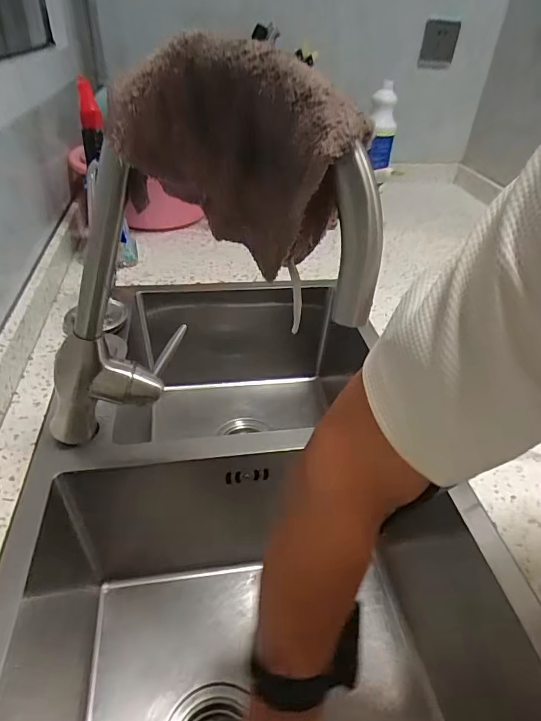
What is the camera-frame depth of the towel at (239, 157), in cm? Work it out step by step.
Edges: (111, 89), (335, 211)
Physical span parallel to the image plane ≈ 14.6 cm
Apparent span = √((335 − 111)² + (211 − 89)²) = 255 px
Focal length ≈ 450 px
Depth = focal length × physical span ÷ apparent span = 450 × 14.6 ÷ 255 = 25.8 cm
